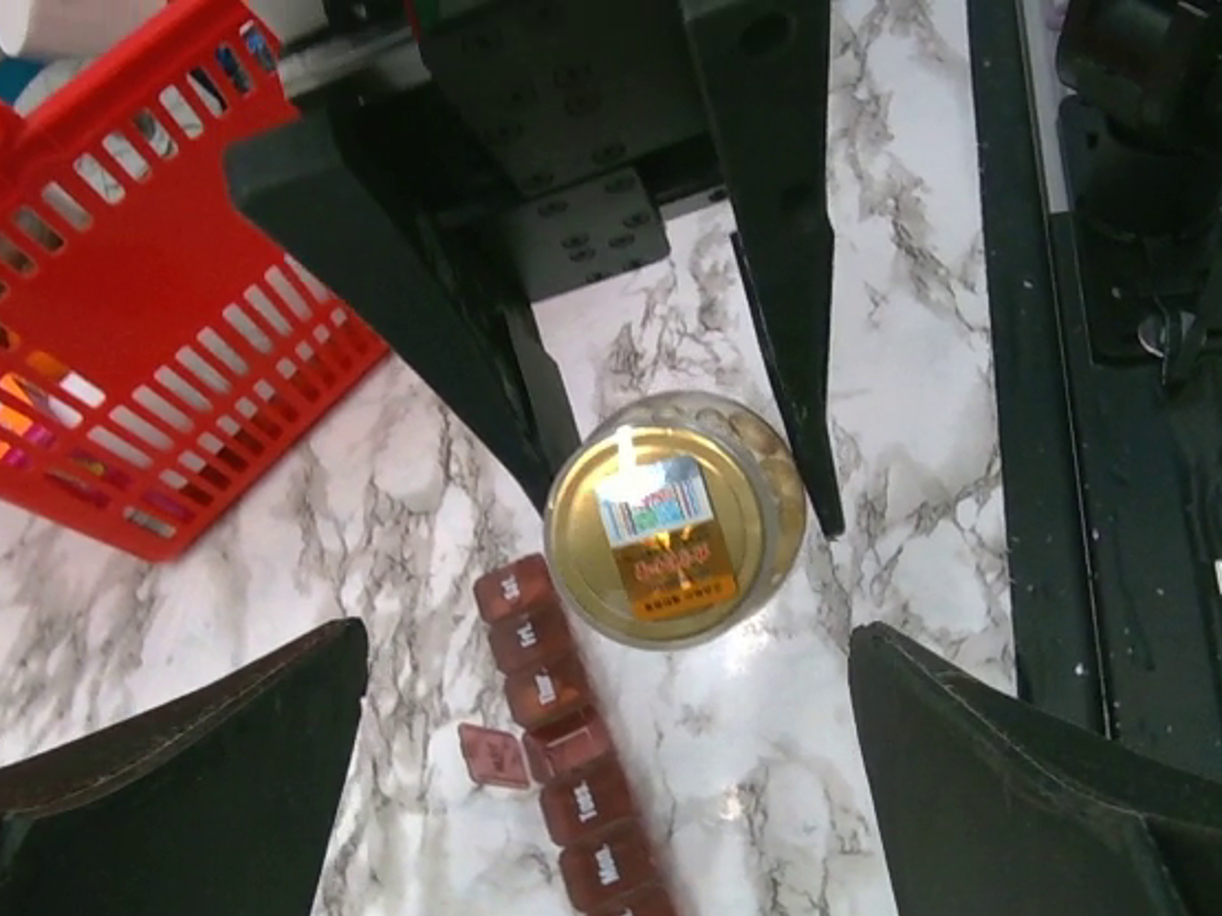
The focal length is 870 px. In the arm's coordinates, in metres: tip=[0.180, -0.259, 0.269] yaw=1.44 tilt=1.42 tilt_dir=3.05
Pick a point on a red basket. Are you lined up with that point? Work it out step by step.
Red basket: pixel (135, 353)
Going straight down, the gripper lands at: (790, 887)
Error right in the image ≈ -0.286 m
Error up in the image ≈ 0.240 m
Image right, in the arm's axes = (cos(yaw), sin(yaw)) = (cos(1.44), sin(1.44)) = (0.130, 0.991)
Image up, in the arm's axes = (-sin(yaw), cos(yaw)) = (-0.991, 0.130)
Move = error right * image right + error up * image up = -0.286 * (0.130, 0.991) + 0.240 * (-0.991, 0.130) = (-0.275, -0.252) m
New position = tip + move = (0.180, -0.259) + (-0.275, -0.252) = (-0.095, -0.511) m
Distance to move = sqrt((-0.275)^2 + (-0.252)^2) = 0.373 m
Lined up (within 0.02 m)? 0.373 >= 0.02, so no
